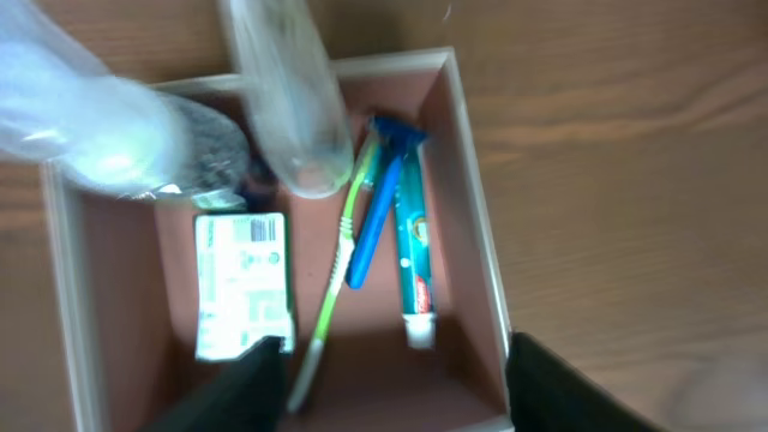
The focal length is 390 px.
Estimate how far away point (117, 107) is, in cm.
12.2
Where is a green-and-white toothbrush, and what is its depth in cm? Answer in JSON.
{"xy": [366, 167], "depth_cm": 26.4}
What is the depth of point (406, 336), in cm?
27.2
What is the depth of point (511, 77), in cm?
29.4
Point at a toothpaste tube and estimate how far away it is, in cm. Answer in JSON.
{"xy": [409, 192], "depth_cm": 25.8}
